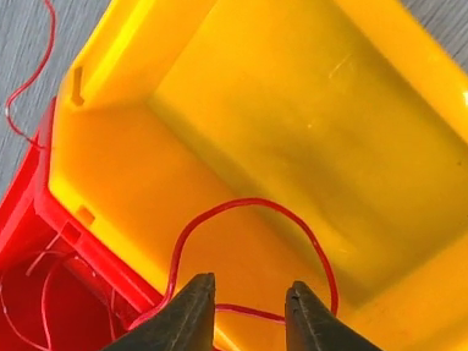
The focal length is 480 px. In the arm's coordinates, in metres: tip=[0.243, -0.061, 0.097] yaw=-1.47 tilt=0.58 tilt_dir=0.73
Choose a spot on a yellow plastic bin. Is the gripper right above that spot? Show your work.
Yellow plastic bin: at (251, 65)
Going straight down, the gripper lands at: (315, 202)
Offset right in the picture ≈ -0.032 m
Offset up in the picture ≈ 0.059 m
Picture right, in the arm's axes = (cos(yaw), sin(yaw)) = (cos(-1.47), sin(-1.47)) = (0.101, -0.995)
Picture up, in the arm's axes = (-sin(yaw), cos(yaw)) = (0.995, 0.101)
Move = offset right × picture right + offset up × picture up = -0.032 × (0.101, -0.995) + 0.059 × (0.995, 0.101) = (0.055, 0.038) m
New position = tip + move = (0.243, -0.061) + (0.055, 0.038) = (0.298, -0.023) m
Length of the move = √(0.055² + 0.038²) = 0.067 m
Lined up (within 0.02 m)? 0.067 ≥ 0.02, so no
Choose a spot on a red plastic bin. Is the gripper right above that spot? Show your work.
Red plastic bin: at (31, 232)
Going straight down, the gripper lands at: (315, 202)
Offset right in the picture ≈ -0.141 m
Offset up in the picture ≈ -0.026 m
Picture right, in the arm's axes = (cos(yaw), sin(yaw)) = (cos(-1.47), sin(-1.47)) = (0.101, -0.995)
Picture up, in the arm's axes = (-sin(yaw), cos(yaw)) = (0.995, 0.101)
Move = offset right × picture right + offset up × picture up = -0.141 × (0.101, -0.995) + (-0.026) × (0.995, 0.101) = (-0.040, 0.138) m
New position = tip + move = (0.243, -0.061) + (-0.040, 0.138) = (0.203, 0.077) m
Length of the move = √((-0.040)² + 0.138²) = 0.144 m
Lined up (within 0.02 m)? 0.144 ≥ 0.02, so no
